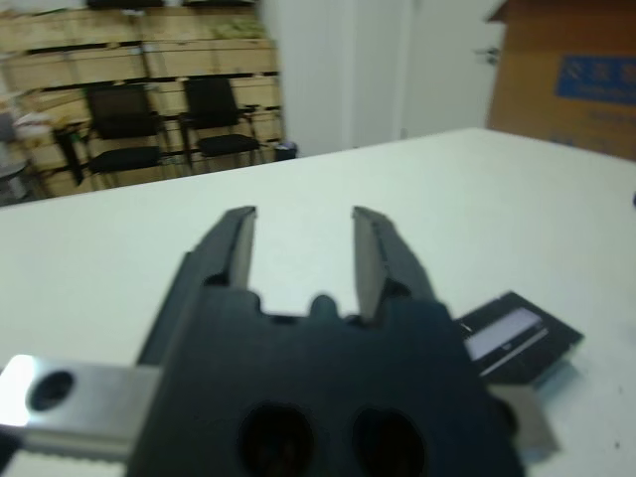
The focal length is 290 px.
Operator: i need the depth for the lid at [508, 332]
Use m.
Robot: 0.21
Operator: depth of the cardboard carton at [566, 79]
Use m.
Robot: 0.69
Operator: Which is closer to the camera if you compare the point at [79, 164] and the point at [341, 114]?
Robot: point at [79, 164]
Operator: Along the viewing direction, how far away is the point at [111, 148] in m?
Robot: 2.06
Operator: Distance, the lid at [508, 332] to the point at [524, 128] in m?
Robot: 0.85
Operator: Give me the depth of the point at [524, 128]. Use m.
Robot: 0.81
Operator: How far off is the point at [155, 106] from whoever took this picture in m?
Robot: 2.18
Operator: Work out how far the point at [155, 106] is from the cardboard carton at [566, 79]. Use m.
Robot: 2.37
